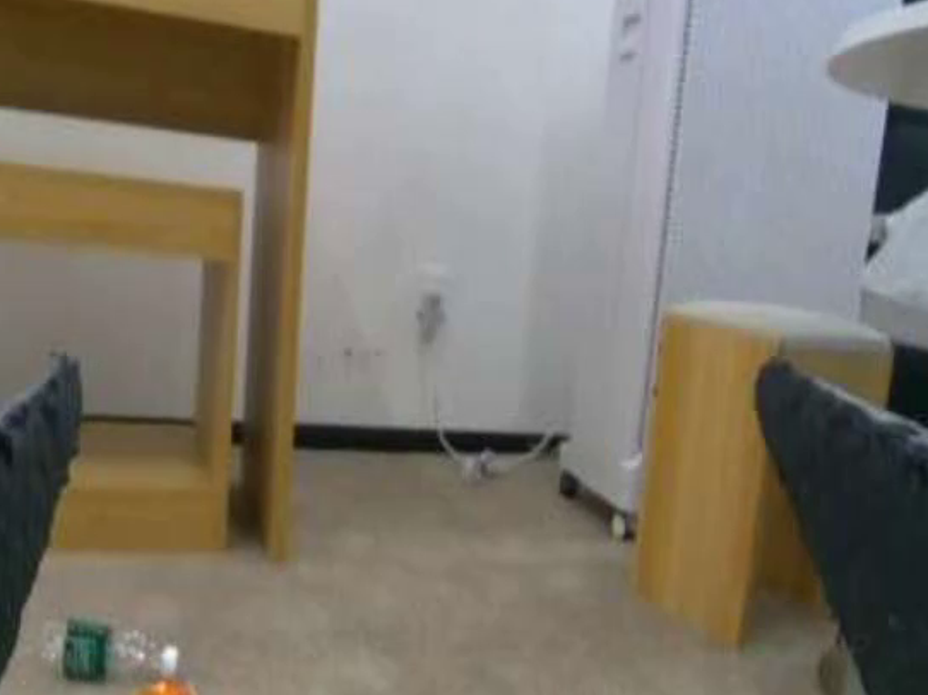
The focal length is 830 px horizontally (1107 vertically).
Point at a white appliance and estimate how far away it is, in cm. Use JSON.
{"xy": [733, 175], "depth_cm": 171.1}
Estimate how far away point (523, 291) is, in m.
2.260
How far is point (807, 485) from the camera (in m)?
0.120
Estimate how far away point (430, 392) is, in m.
2.214
